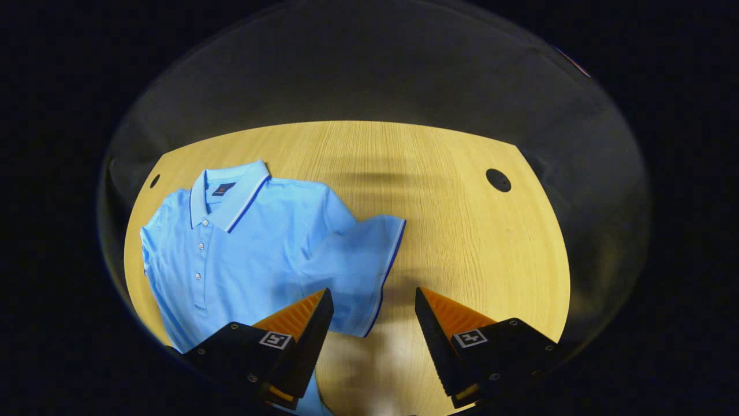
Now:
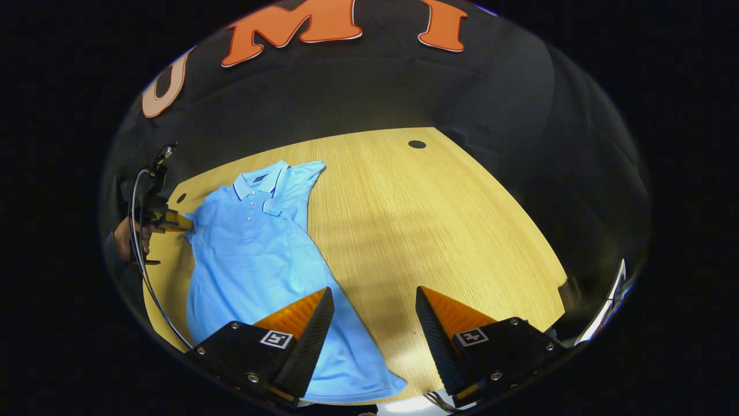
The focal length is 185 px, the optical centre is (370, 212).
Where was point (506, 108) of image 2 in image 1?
[604, 166]
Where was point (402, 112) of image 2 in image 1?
[488, 112]
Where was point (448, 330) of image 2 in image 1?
on the gripper
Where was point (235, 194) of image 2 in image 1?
[188, 210]
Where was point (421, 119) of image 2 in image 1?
[505, 130]
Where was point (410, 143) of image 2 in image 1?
[488, 175]
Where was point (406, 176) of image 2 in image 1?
[474, 262]
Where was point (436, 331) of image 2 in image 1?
on the gripper
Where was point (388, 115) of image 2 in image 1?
[466, 111]
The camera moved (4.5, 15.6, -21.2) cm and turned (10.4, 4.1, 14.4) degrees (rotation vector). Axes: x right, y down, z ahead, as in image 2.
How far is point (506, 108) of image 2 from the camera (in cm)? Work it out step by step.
In image 1: (604, 166)
Lens distortion: too large to triangulate
Depth ~ 38.2 cm
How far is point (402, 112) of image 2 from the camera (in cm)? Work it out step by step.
In image 1: (488, 112)
Lens distortion: too large to triangulate
Depth ~ 50.7 cm
